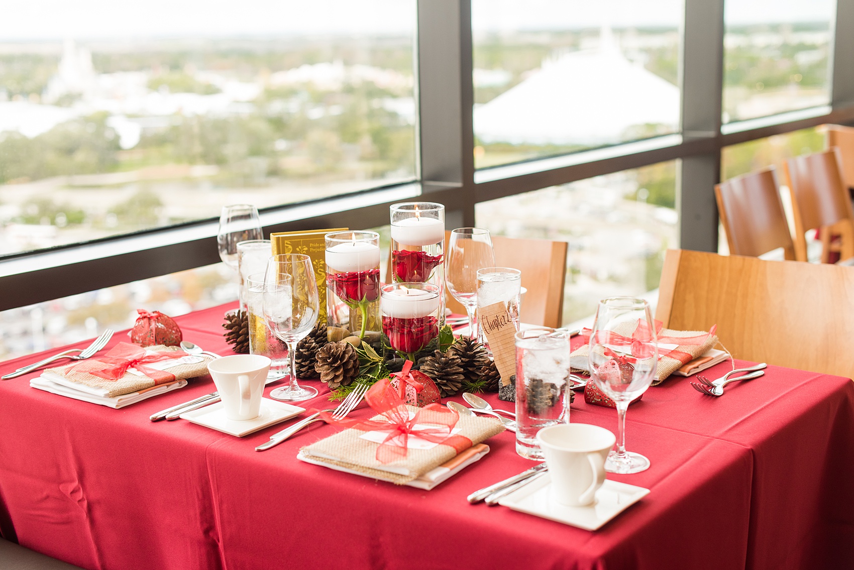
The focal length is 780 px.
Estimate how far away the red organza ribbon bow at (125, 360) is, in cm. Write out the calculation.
Opposite edges: (65, 373), (189, 355)
Real size ≈ 21.8 cm
Apparent size = √((189 − 65)² + (373 − 355)²) = 125 px
Distance = focal length × real size / apparent size = 780 × 21.8 / 125 = 136.0 cm
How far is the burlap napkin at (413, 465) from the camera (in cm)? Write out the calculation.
Opposite edges: (301, 448), (503, 430)
Real size ≈ 25.7 cm
Apparent size = √((503 − 301)² + (448 − 430)²) = 203 px
Distance = focal length × real size / apparent size = 780 × 25.7 / 203 = 98.7 cm
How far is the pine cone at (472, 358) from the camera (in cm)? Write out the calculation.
Opposite edges: (460, 336), (480, 377)
Real size ≈ 7.5 cm
Apparent size = √((480 − 460)² + (377 − 336)²) = 46 px
Distance = focal length × real size / apparent size = 780 × 7.5 / 46 = 127.2 cm
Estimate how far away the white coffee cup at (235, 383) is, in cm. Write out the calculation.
Opposite edges: (239, 354), (239, 420)
Real size ≈ 9.6 cm
Apparent size = 420 − 354 = 66 px
Distance = focal length × real size / apparent size = 780 × 9.6 / 66 = 113.5 cm
